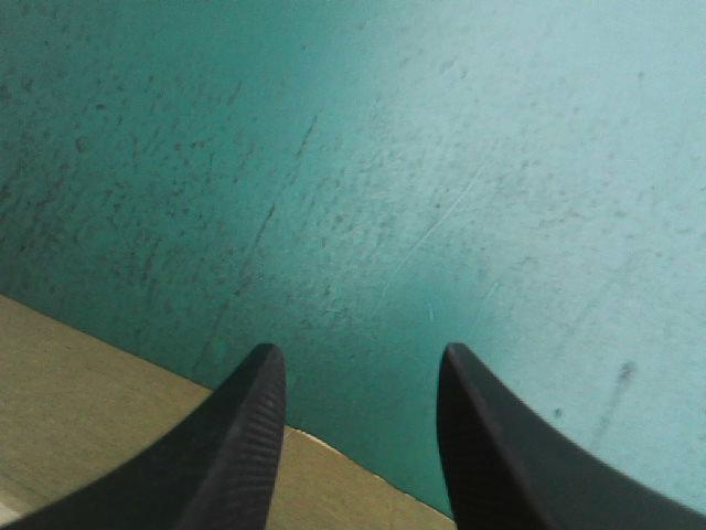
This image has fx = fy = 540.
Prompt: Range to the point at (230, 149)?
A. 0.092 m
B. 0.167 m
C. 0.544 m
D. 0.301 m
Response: D

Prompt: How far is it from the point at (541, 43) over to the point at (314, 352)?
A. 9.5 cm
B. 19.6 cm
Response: B

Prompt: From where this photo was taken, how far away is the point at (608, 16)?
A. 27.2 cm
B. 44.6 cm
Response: A

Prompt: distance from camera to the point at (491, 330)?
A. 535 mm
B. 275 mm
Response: B

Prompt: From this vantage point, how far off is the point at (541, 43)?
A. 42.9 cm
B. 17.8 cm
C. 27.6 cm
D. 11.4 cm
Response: C

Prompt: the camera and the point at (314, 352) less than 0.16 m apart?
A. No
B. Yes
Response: A

